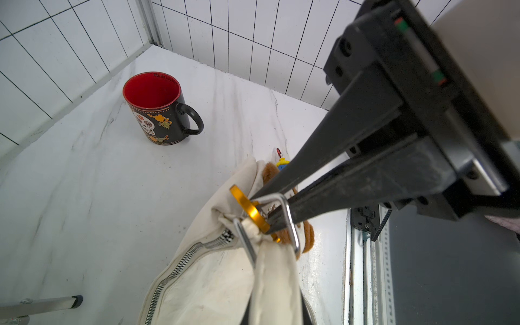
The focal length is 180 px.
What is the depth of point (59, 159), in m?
0.363
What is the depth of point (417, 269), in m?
0.410
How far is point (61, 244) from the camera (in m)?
0.303
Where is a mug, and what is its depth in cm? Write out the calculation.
Position in the image: (152, 94)
Endpoints: (138, 121), (182, 95)
Span in the image = √((182 - 138)² + (121 - 95)²) = 51 px
Real span ≈ 10.0 cm
Distance = focal length · real span / span in the image = 180 · 10.0 / 51 = 35.3 cm
